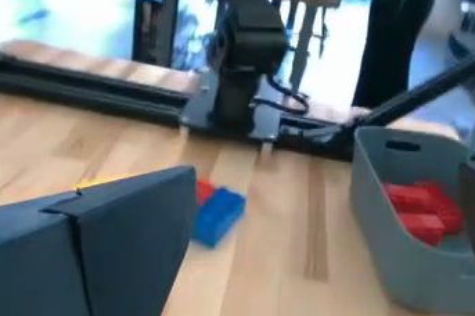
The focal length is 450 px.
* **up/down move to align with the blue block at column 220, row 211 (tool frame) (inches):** 7 down
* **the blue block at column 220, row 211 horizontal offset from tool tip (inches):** 3 left
